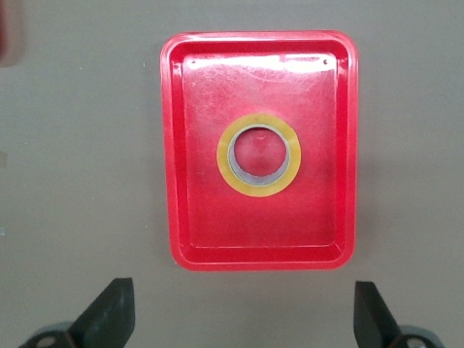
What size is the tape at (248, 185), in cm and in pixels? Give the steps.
True size ≈ 11.1 cm
Edges: (216, 155), (300, 155)
Size in pixels = 300 − 216 = 84 px
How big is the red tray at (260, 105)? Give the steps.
True size ≈ 33.0 cm
Edges: (258, 32), (262, 268)
Size in pixels = √((262 − 258)² + (268 − 32)²) = 236 px
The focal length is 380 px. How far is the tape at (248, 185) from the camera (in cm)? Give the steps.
Depth = focal length × true size ÷ size in pixels = 380 × 11.1 ÷ 84 = 50.2 cm
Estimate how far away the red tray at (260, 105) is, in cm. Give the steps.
Depth = focal length × true size ÷ size in pixels = 380 × 33.0 ÷ 236 = 53.1 cm
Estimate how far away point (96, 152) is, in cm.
54.8
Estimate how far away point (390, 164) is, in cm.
55.2
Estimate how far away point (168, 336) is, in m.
0.589
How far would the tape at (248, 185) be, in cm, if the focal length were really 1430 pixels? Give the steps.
Depth = focal length × true size ÷ size in pixels = 1430 × 11.1 ÷ 84 = 189.0 cm
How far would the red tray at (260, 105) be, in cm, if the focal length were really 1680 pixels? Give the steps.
Depth = focal length × true size ÷ size in pixels = 1680 × 33.0 ÷ 236 = 234.9 cm
